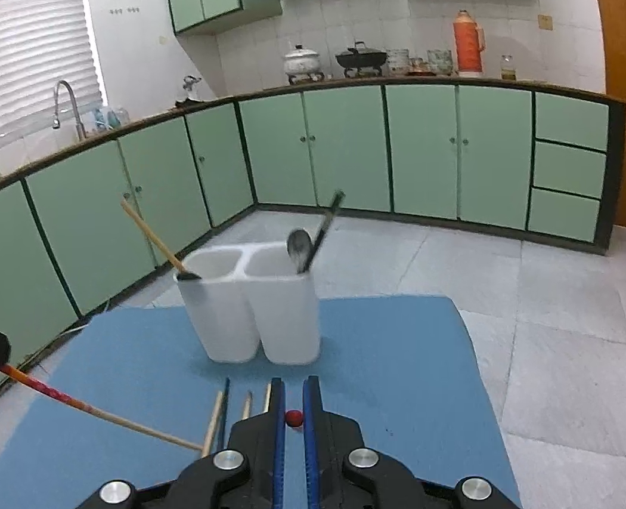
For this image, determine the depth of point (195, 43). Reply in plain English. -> It's 2.35 m away.
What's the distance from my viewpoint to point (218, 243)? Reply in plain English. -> Maybe 2.05 m.
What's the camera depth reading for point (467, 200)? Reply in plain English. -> Estimated at 1.72 m.
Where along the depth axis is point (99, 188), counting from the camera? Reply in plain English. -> I'd estimate 1.41 m.
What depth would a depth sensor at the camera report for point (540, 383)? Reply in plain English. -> I'd say 0.88 m.
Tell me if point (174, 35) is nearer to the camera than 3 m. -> Yes.
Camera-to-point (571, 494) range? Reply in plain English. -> Close to 0.56 m.
